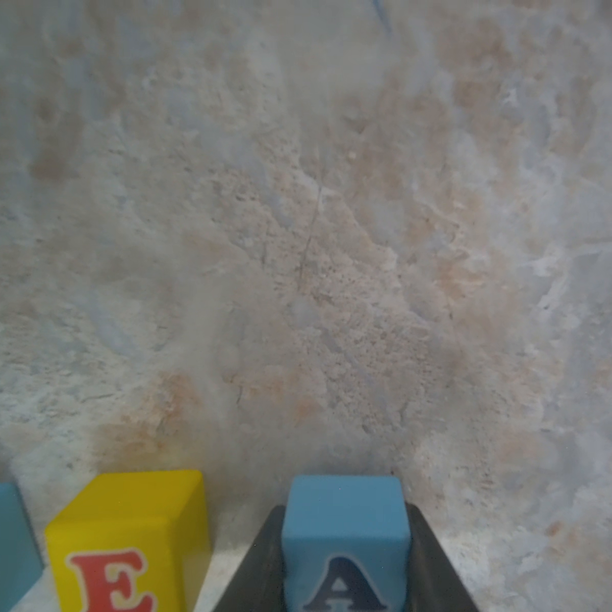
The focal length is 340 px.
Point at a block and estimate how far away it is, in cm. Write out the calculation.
Position in the image: (341, 535)
Endpoints: (281, 543), (410, 543)
Size in the image = 410 − 281 = 129 px
Real size ≈ 2.8 cm
Depth = focal length × real size / size in the image = 340 × 2.8 / 129 = 7.4 cm
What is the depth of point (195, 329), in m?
0.08
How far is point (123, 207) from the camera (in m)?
0.08
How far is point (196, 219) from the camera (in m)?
0.08
